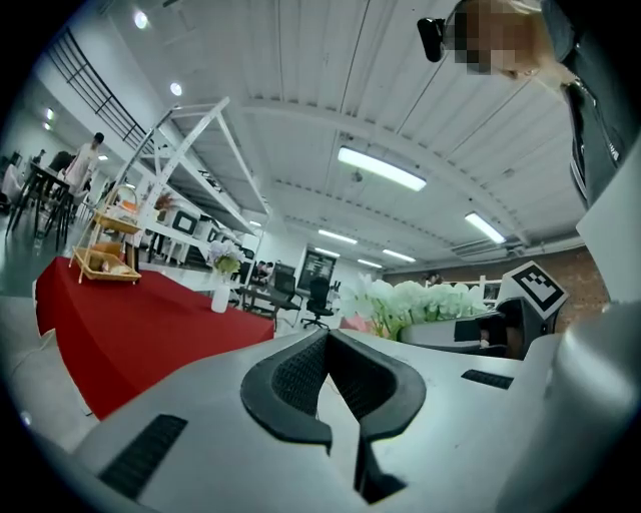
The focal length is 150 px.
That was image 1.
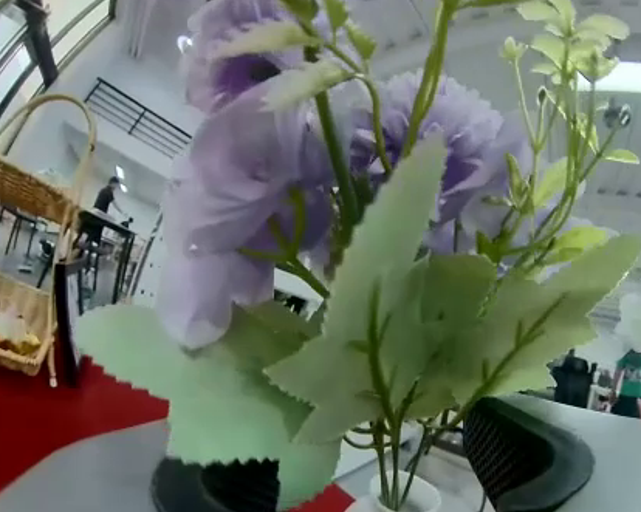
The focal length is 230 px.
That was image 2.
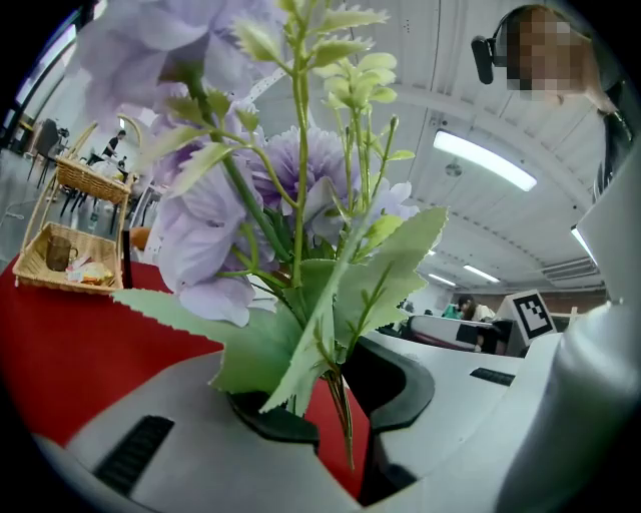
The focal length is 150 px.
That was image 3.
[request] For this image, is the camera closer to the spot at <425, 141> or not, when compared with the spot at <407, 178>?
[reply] Yes.
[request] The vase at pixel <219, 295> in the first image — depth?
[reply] Approximately 1.8 ft.
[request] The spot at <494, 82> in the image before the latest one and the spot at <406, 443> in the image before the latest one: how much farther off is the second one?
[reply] Approximately 0.8 ft.
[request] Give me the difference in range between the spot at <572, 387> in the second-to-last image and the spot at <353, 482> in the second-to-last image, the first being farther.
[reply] Approximately 0.9 ft.
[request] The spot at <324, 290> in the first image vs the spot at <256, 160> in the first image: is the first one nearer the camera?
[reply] No.
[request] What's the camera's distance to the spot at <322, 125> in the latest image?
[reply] Approximately 5.6 ft.
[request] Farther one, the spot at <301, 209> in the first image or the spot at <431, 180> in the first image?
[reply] The spot at <301, 209> in the first image.
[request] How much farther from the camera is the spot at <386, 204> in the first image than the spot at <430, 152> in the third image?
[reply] 4.9 ft.
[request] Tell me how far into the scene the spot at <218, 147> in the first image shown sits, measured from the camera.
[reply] Approximately 3.4 ft.
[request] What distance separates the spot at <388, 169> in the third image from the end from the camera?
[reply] Approximately 5.4 ft.
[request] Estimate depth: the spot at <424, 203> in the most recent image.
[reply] Approximately 8.3 ft.
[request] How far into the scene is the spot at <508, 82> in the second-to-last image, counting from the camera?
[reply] Approximately 4.0 ft.
